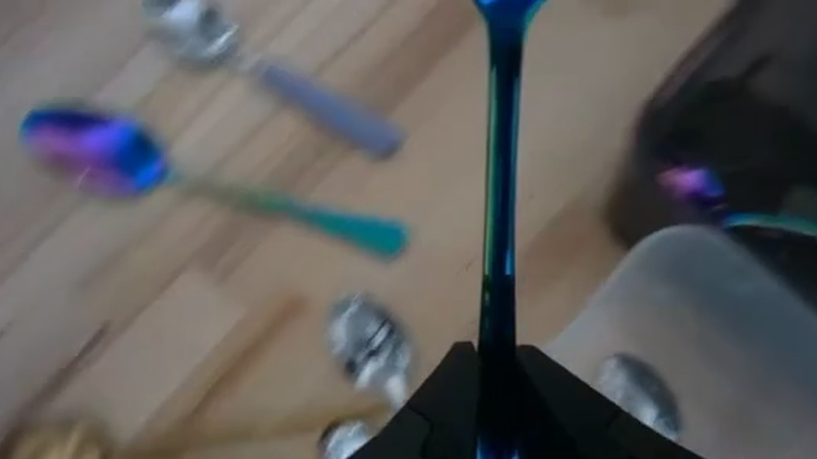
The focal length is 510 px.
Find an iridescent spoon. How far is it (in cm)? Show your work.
Location: (89, 141)
Endpoints: (21, 133), (406, 229)
Size in the image = √((406 − 21)² + (229 − 133)²) = 397 px
Actual size ≈ 19.9 cm
Distance = focal length × actual size ÷ size in the image = 510 × 19.9 ÷ 397 = 25.6 cm
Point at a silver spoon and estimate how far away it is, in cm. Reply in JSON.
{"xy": [191, 25], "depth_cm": 28.0}
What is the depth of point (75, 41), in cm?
29.7
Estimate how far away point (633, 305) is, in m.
0.262
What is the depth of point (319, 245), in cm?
27.1
